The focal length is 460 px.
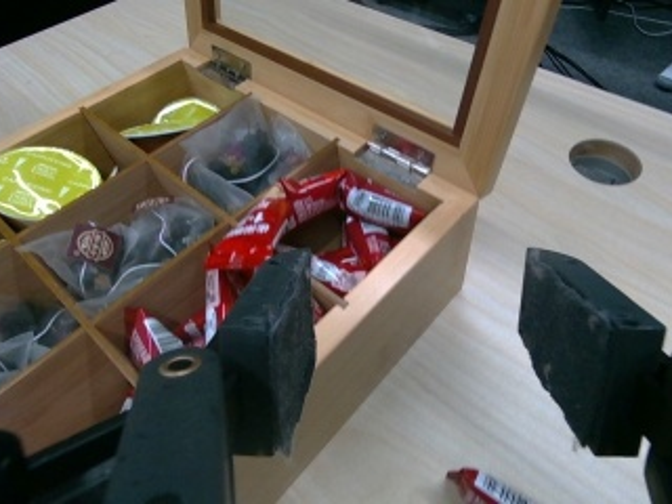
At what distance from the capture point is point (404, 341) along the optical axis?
22.5cm

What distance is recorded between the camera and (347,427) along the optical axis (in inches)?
8.63

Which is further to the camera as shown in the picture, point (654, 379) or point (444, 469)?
point (444, 469)

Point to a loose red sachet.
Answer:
[484, 490]

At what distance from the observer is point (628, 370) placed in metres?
0.067

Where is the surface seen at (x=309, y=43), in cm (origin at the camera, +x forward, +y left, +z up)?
(45.0, 2.5, 20.5)

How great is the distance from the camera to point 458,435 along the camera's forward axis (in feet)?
0.691

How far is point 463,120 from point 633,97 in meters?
1.492

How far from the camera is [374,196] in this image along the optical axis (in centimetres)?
21.6

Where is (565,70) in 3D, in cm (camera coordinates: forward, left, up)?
(145.0, -76.7, 60.6)

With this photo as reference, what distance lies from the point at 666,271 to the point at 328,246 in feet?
0.653

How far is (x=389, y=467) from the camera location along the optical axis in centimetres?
20.6

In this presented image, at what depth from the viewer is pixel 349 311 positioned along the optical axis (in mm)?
173

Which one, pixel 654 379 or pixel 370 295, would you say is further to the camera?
pixel 370 295

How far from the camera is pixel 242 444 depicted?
0.076m

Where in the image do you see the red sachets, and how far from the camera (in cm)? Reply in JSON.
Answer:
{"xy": [248, 242], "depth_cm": 17.6}

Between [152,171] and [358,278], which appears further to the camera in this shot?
[152,171]

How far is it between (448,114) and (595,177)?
0.536ft

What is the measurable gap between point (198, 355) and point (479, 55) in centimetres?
16.1
